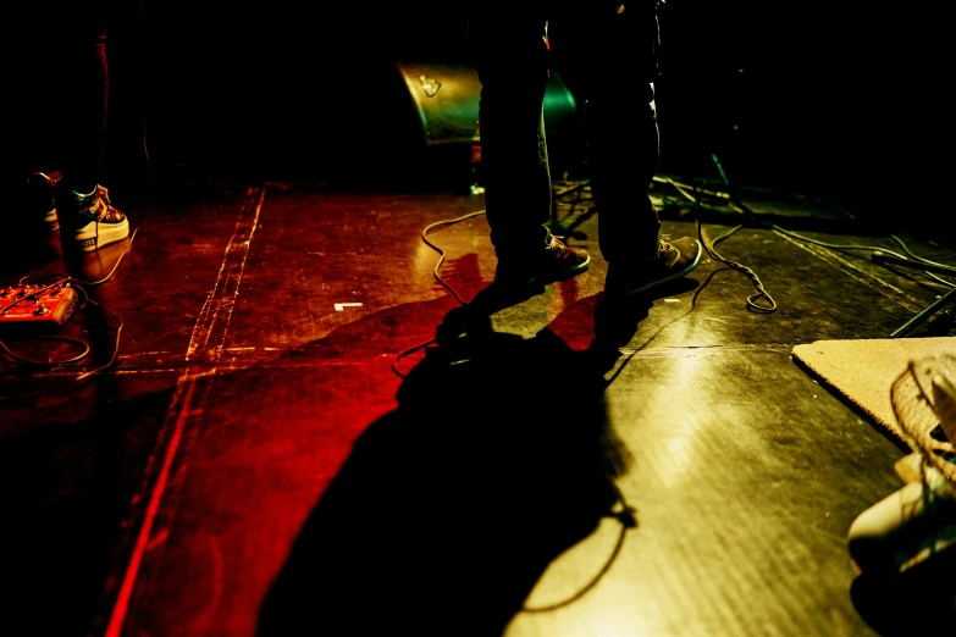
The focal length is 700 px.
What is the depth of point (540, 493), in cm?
113.3
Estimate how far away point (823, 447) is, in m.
1.251
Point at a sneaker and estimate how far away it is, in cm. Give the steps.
Position in the image: (653, 269)
Endpoints: (604, 289), (700, 247)
Apparent span = √((700 − 604)² + (289 − 247)²) = 105 px
Real span ≈ 26.0 cm
Depth = focal length × real span / apparent span = 700 × 26.0 / 105 = 173.3 cm
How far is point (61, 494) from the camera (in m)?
1.093
